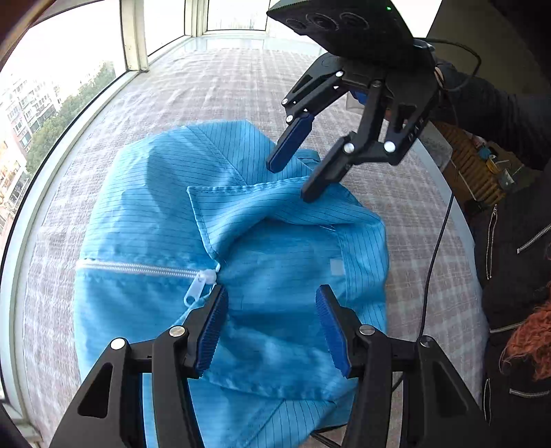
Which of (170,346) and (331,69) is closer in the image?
(170,346)

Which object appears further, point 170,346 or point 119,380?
point 170,346

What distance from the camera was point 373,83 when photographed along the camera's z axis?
0.369 feet

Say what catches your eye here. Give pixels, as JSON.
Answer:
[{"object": "checked table cover", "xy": [220, 83]}, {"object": "black cable", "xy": [431, 266]}, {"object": "light blue pinstriped garment", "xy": [145, 214]}, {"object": "white zipper", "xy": [138, 267]}]

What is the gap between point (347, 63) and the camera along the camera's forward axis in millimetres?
126

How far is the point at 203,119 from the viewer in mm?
345

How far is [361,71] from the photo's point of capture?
0.386ft

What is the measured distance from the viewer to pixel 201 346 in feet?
0.236

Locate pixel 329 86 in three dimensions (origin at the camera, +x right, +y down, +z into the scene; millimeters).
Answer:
(46, -120, 139)

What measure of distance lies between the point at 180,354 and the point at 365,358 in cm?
7.0

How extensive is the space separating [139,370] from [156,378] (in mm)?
23

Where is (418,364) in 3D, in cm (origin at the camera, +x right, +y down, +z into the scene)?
(5.5, 4.9, 5.4)

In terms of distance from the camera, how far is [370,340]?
7.0 centimetres

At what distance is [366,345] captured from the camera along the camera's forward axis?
0.069 metres

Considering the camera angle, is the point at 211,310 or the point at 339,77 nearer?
the point at 211,310

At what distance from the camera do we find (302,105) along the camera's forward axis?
15.3cm

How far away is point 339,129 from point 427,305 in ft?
1.213

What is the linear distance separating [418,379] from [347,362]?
30 mm
